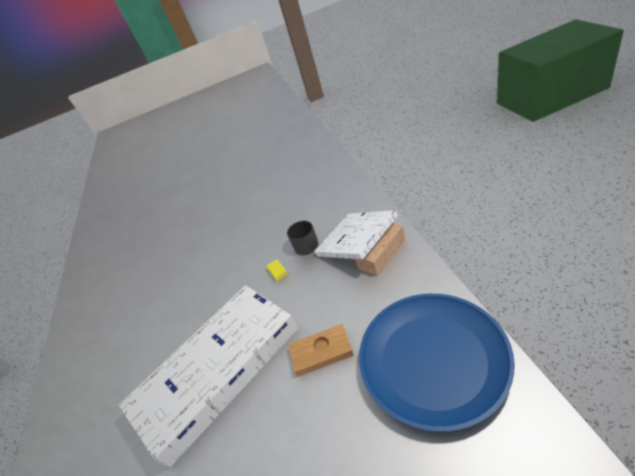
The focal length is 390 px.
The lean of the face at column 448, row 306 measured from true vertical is 57 degrees.
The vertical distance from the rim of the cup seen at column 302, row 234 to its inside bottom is 4 cm.
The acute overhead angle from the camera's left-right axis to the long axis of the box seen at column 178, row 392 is 47 degrees.
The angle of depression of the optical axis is 42 degrees.
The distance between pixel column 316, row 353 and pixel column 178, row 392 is 18 cm.
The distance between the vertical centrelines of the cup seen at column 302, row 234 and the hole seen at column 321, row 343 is 21 cm.
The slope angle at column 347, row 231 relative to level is 22 degrees.
